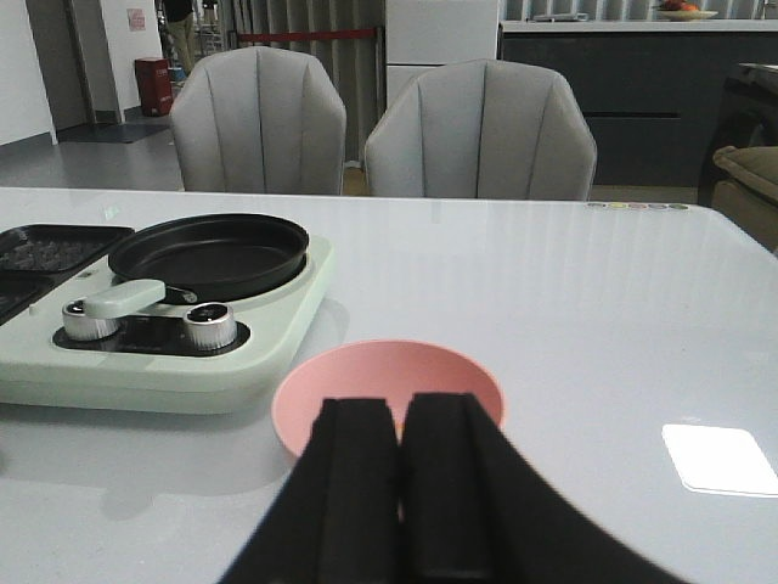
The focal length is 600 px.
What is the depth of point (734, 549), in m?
0.314
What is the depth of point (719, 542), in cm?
31.8
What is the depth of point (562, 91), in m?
1.245
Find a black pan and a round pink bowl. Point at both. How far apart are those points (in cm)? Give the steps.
Black pan: at (209, 258), depth: about 54.3 cm
Round pink bowl: at (390, 370), depth: about 39.1 cm
Offset across the image: about 18.1 cm
Depth offset = 54.3 - 39.1 = 15.2 cm
Total distance = sqrt(offset across the image^2 + depth offset^2) = sqrt(18.1^2 + 15.2^2) = 23.6 cm
